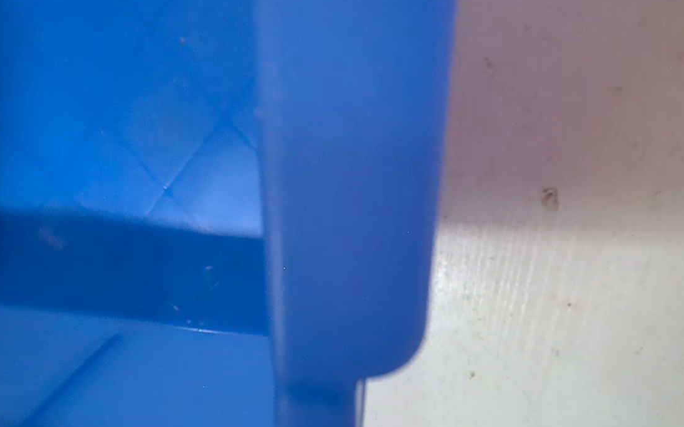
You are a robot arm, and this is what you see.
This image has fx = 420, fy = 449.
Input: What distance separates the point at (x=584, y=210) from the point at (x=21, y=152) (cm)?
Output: 20.0
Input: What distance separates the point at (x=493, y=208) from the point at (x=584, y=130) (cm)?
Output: 3.3
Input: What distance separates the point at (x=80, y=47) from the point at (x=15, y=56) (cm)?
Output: 2.7
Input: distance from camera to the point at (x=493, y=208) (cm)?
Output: 14.1
